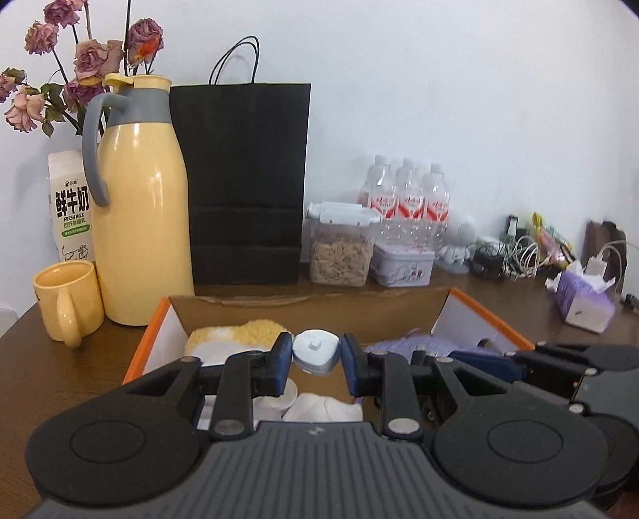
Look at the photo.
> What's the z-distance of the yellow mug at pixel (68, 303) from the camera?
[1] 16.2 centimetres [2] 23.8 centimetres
2
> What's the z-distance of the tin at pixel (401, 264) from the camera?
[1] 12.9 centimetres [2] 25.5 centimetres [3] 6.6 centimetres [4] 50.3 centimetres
4
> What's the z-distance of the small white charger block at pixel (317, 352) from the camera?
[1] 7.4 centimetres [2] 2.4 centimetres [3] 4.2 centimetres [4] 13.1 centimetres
4
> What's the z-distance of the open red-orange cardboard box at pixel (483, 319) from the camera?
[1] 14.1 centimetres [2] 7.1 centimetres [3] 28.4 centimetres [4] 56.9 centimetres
3
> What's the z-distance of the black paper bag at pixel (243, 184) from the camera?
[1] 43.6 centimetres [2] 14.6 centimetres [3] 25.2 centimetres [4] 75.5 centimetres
1
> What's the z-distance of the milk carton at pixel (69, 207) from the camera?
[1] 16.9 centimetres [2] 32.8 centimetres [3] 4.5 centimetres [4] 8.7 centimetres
2
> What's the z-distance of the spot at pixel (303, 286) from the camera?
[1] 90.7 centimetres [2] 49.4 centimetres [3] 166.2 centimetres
2
